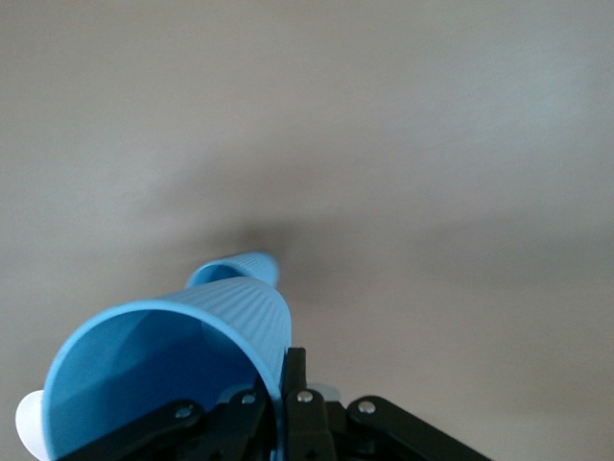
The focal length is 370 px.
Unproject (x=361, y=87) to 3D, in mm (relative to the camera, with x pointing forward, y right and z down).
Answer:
(404, 56, -157)

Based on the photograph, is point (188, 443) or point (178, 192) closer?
point (188, 443)

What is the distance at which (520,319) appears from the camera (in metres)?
0.416

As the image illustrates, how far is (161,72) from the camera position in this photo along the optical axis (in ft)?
1.450

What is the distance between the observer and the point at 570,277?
397 mm

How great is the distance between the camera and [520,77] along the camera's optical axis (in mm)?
374

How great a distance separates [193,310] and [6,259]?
56.5 centimetres

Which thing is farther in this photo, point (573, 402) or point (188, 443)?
point (573, 402)

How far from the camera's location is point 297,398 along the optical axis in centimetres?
11.6

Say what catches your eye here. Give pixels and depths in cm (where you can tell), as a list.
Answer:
- held cup (173, 375): 18.0 cm
- standing cup (234, 273)

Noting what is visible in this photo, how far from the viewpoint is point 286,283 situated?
0.464 metres

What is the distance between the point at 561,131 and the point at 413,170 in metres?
0.151

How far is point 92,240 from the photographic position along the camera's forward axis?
0.506 meters

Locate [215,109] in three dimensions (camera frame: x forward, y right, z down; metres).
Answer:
(0.440, -0.112, -0.145)

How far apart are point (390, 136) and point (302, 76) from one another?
0.119 metres

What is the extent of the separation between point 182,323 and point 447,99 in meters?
0.346

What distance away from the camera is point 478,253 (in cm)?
41.2
